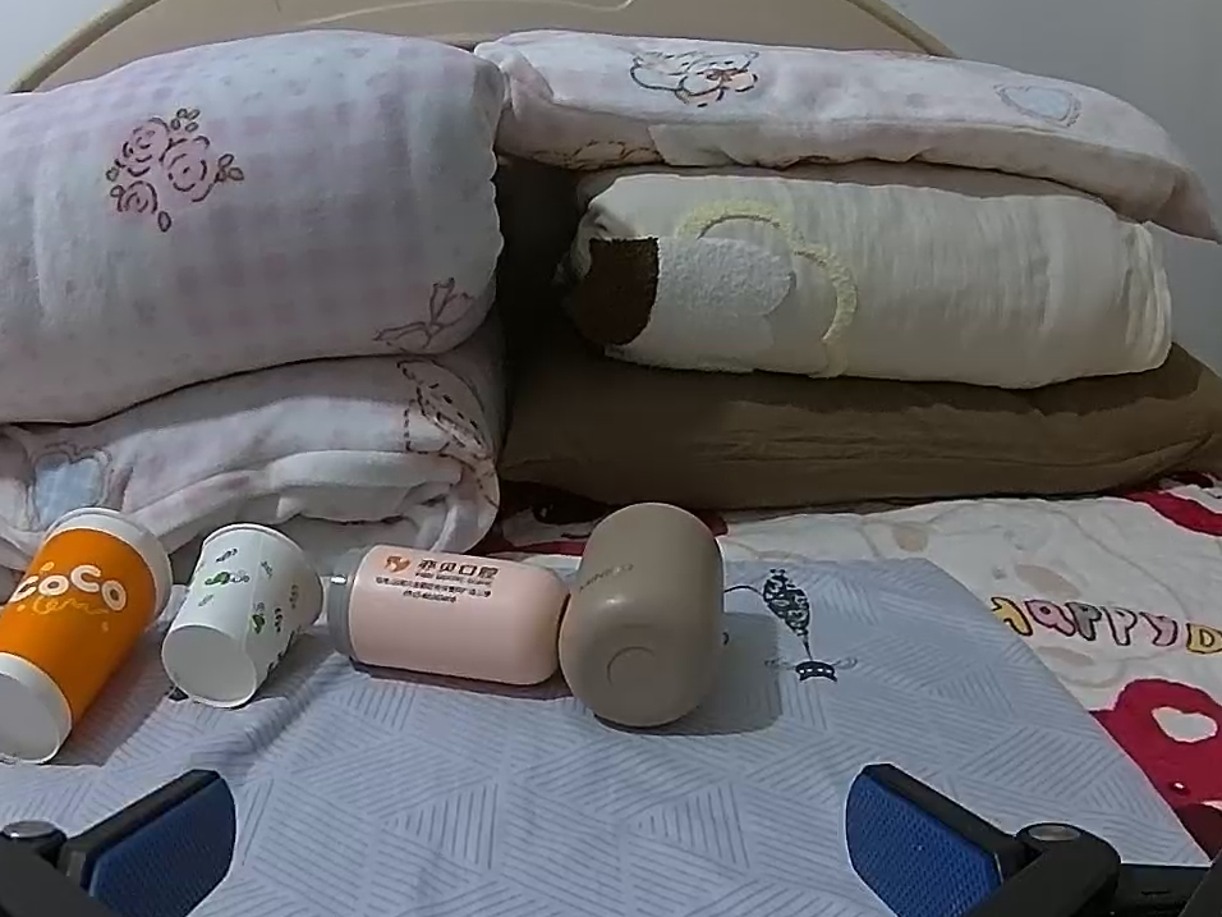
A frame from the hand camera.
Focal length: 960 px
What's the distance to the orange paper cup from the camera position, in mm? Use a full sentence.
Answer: In camera coordinates, the orange paper cup has a depth of 459 mm.
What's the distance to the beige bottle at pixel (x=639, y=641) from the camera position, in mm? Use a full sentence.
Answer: In camera coordinates, the beige bottle at pixel (x=639, y=641) has a depth of 410 mm.
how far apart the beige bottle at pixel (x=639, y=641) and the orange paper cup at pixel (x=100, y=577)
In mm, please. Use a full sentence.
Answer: The beige bottle at pixel (x=639, y=641) and the orange paper cup at pixel (x=100, y=577) sit about 275 mm from each other.
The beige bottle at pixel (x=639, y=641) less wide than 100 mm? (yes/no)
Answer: yes
